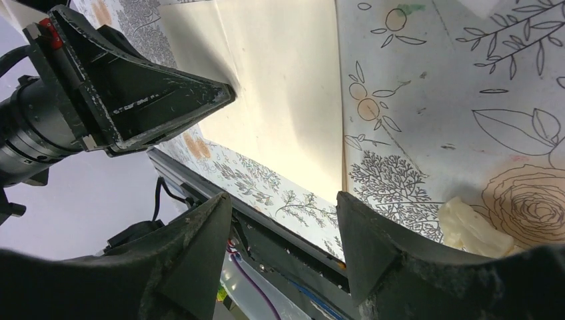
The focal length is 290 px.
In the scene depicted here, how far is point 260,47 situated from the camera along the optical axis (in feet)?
0.57

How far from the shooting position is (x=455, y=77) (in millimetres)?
102

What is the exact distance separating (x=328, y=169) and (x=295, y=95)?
0.169 feet

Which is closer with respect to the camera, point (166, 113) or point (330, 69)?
point (330, 69)

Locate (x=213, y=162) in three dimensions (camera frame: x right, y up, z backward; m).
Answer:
(-0.088, 0.001, -0.352)

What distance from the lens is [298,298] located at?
0.37m

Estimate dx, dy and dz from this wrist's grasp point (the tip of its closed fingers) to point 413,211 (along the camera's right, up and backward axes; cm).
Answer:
(6.8, -0.7, -0.1)

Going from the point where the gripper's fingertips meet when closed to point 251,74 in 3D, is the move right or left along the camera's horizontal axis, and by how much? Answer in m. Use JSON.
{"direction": "left", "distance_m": 0.022}

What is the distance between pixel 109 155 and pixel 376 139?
0.597 ft

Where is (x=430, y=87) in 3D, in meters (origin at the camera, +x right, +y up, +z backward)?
(0.056, 0.029, -0.111)

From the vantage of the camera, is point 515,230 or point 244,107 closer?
point 515,230

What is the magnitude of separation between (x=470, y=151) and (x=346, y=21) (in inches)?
2.89

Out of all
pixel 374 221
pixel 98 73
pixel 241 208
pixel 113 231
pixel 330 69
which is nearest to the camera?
pixel 374 221

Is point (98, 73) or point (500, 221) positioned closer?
point (500, 221)

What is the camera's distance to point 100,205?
64.2 cm

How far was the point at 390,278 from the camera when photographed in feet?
0.24

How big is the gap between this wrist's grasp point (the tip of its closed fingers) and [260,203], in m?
0.16

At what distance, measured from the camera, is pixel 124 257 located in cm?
6.9

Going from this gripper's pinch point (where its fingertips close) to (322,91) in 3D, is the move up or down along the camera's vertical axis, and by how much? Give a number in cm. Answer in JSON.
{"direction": "up", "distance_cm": 5.7}

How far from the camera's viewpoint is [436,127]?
11.8 centimetres

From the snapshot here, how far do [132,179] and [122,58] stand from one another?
55.5 cm

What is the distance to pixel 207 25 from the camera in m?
0.20

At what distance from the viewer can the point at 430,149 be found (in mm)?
125

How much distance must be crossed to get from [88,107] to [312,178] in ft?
0.52

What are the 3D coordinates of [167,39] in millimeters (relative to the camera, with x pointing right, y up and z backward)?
(-110, 116, -267)

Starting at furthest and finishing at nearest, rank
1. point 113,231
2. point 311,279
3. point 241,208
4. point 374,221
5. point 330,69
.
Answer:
point 113,231, point 241,208, point 311,279, point 330,69, point 374,221

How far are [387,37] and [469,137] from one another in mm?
50
